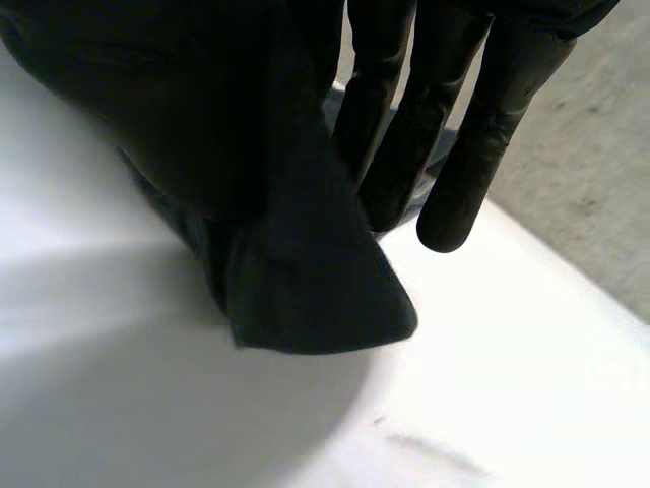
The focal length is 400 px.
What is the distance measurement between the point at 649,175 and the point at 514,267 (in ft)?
0.93

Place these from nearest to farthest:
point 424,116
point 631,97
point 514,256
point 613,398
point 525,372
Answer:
point 424,116, point 525,372, point 613,398, point 514,256, point 631,97

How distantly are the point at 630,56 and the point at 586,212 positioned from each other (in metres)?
0.19

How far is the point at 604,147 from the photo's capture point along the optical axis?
0.51 m

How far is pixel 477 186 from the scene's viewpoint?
4.58 inches

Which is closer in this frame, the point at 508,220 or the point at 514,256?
the point at 514,256

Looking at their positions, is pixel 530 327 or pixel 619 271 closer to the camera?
pixel 530 327

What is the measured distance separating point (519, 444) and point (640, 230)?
471 mm

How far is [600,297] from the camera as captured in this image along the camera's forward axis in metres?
0.47

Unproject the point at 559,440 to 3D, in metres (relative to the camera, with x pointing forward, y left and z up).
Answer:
(0.174, -0.104, -0.088)

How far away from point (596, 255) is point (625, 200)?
0.08m

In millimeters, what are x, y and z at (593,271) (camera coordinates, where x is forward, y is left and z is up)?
(525, -360, -41)

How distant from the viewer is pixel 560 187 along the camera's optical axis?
53.7 cm

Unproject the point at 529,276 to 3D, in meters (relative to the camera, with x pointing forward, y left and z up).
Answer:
(0.357, -0.187, -0.032)

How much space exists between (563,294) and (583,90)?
0.30 metres

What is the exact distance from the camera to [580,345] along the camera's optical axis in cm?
28.5

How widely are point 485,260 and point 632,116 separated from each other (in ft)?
1.13

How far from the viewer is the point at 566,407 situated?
0.20 m

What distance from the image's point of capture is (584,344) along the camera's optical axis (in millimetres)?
292

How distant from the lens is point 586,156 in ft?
1.69

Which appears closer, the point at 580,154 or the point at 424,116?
the point at 424,116

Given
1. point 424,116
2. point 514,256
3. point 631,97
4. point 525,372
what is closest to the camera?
point 424,116

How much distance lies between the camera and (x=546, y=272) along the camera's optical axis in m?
0.41
